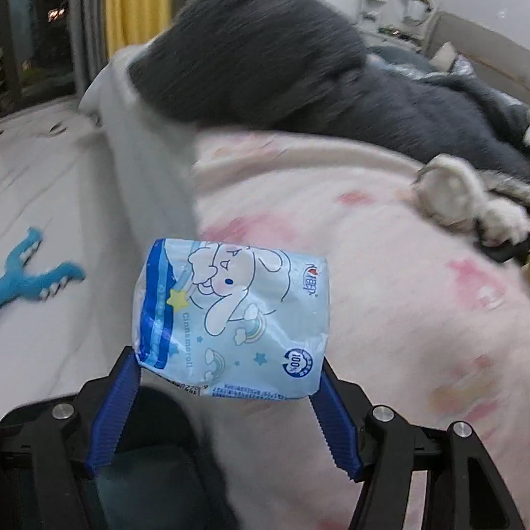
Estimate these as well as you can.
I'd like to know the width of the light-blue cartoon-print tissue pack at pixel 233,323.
about 7.4 centimeters
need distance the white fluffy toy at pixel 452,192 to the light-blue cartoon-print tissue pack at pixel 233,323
about 21.9 centimeters
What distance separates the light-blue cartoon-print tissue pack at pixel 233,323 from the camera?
about 10.6 centimeters
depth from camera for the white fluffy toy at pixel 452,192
about 18.5 centimeters
